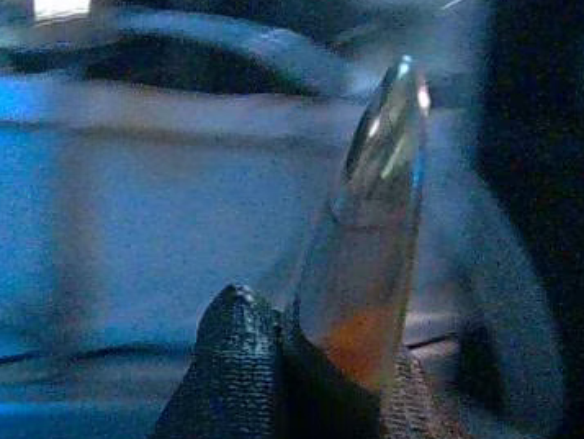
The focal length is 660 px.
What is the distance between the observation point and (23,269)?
0.48m

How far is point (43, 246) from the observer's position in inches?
19.11

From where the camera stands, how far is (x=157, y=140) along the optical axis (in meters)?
0.50

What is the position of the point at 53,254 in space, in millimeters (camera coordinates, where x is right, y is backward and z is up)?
(-183, -489, -26)

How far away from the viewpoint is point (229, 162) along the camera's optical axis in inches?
20.44

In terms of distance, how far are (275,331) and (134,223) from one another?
44.3 cm

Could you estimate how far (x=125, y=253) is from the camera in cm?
50.8

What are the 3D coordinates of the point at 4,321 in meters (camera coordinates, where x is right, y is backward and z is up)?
(-0.220, -0.483, -0.078)

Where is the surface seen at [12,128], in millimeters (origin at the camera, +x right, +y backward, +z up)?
(-201, -464, 65)

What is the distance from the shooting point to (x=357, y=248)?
0.212ft

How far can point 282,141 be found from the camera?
1.735ft

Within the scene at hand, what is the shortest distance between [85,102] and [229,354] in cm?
43.7

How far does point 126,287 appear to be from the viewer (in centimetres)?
51.2

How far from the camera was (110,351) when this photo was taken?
51.1 centimetres
